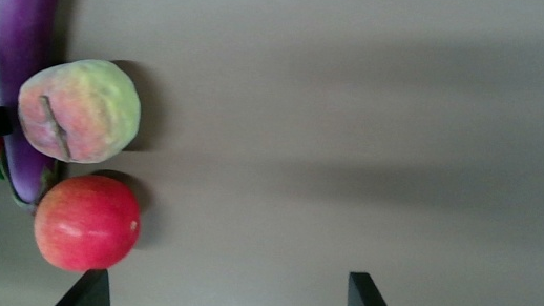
The depth of the peach at pixel column 78, row 105 is 25.9 cm.
The left/right gap between the gripper fingers and the peach at pixel column 78, row 105 measures 10.4 cm left.
